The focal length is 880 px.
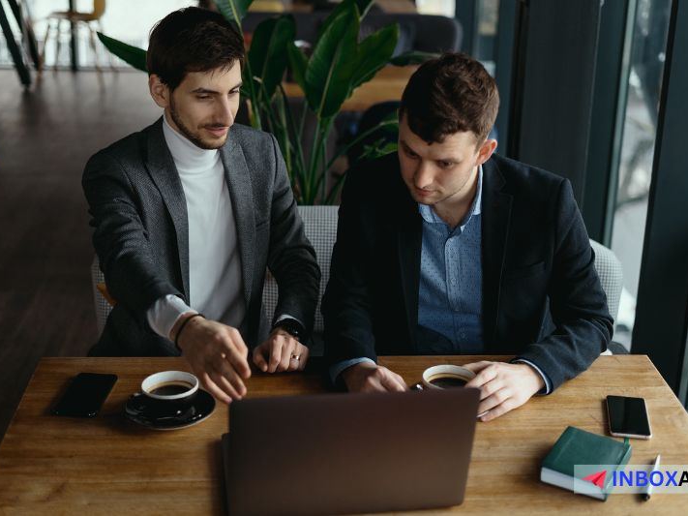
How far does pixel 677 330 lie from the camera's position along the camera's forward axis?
255cm

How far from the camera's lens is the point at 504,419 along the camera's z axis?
4.89 feet

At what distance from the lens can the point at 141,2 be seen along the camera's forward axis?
9.75 metres

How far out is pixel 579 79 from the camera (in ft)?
9.35

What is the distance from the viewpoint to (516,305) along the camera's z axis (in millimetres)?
1804

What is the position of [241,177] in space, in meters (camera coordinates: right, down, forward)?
(-0.23, -0.18, 1.98)

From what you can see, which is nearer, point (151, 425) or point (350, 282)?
point (151, 425)

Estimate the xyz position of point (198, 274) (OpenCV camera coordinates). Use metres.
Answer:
(-0.33, 0.04, 1.98)

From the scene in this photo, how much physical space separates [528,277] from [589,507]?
0.61 metres

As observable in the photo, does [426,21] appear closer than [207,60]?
No

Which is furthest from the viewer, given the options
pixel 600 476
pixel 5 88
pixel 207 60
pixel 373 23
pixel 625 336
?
pixel 5 88

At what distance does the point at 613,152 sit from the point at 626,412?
1.93m

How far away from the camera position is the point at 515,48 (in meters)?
3.02

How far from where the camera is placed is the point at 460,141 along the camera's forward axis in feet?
5.18

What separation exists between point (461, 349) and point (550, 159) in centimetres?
128

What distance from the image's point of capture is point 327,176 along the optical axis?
455 cm

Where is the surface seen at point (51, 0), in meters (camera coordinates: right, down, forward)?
(-3.22, -2.84, 9.70)

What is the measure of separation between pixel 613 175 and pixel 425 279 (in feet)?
5.62

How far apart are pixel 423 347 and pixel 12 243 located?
3296mm

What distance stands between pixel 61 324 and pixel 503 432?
2.64 meters

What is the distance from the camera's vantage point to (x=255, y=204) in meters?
2.01

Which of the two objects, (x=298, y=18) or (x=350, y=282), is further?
(x=298, y=18)

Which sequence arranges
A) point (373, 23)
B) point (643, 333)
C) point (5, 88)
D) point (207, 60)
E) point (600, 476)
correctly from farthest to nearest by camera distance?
point (5, 88)
point (373, 23)
point (643, 333)
point (207, 60)
point (600, 476)
